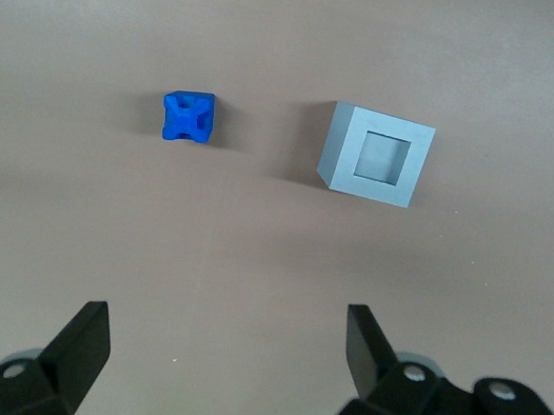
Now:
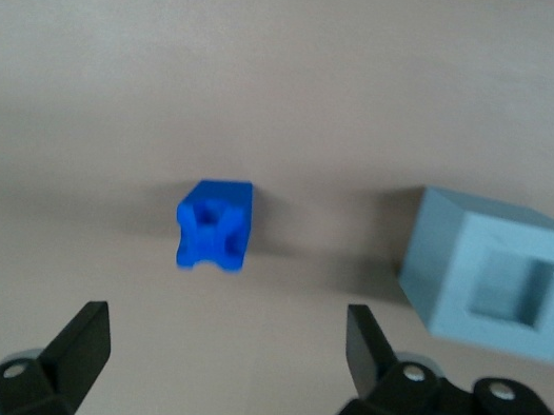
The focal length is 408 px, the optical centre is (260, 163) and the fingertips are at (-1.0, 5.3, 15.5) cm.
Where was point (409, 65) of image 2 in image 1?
[327, 14]
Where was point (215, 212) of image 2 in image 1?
[190, 102]
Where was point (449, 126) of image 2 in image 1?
[353, 59]
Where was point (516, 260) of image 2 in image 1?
[385, 140]
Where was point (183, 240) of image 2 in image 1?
[168, 119]
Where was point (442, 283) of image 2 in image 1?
[339, 157]
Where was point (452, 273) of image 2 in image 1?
[344, 148]
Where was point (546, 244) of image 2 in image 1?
[403, 129]
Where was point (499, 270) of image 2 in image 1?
[375, 147]
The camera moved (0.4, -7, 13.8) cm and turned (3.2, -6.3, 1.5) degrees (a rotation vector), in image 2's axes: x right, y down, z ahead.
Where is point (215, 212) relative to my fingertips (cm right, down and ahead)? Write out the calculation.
In image 1: (190, 102)
Lens distortion: small
Without the rotation = (190, 102) rotated by (-3.2, 6.3, -1.5) degrees = (235, 127)
Disparity in y = 127 − 212 = -85 px
Pixels from centre = 127 − 163 = -36 px
Depth = (focal length × move down − pixels from centre × move ahead) / disparity = (408 × (-7) − (-36) × 13.8) / (-85) = (-2856 − (-496.8)) / (-85) = -2359.2 / (-85) = 27.8 cm
Right of the camera = (x − centre x) × depth / focal length = (215 − 260) × 27.8 / 408 = -3.1 cm
Down from the camera = (y − centre y) × depth / focal length = (212 − 163) × 27.8 / 408 = 3.3 cm
Offset = (right, down, depth) − fingertips = (-3.1, 3.3, 27.8) − (-1.0, 5.3, 15.5) = (-2.1, -2.0, 12.3) cm
If I closed now, would that point be between the fingertips? no
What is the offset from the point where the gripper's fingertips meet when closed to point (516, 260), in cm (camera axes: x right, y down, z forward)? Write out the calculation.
In image 1: (385, 140)
Lens distortion: small
Without the rotation = (385, 140) rotated by (-3.2, 6.3, -1.5) degrees = (435, 158)
Disparity in y = 158 − 260 = -102 px
Pixels from centre = 158 − 163 = -5 px
Depth = (focal length × move down − pixels from centre × move ahead) / disparity = (408 × (-7) − (-5) × 13.8) / (-102) = (-2856 − (-69)) / (-102) = -2787 / (-102) = 27.3 cm
Right of the camera ≈ 17.3 cm
Down from the camera ≈ 6.6 cm
Offset = (right, down, depth) − fingertips = (17.3, 6.6, 27.3) − (-1.0, 5.3, 15.5) = (18.3, 1.3, 11.8) cm
If I closed now, would that point be between the fingertips? no
